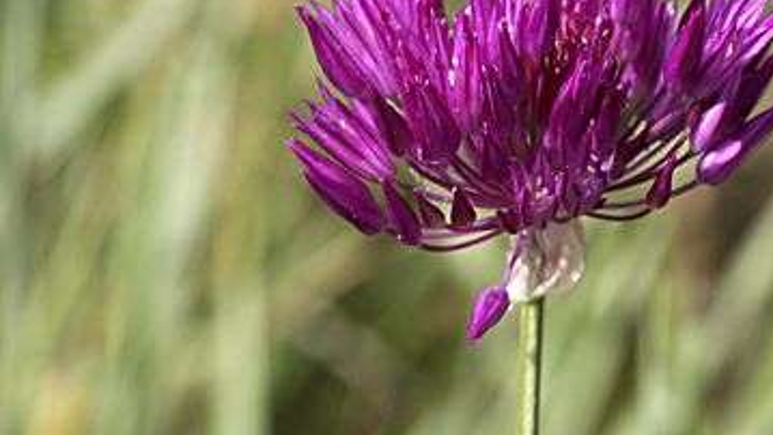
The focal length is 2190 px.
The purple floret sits 0.176 meters from the camera.
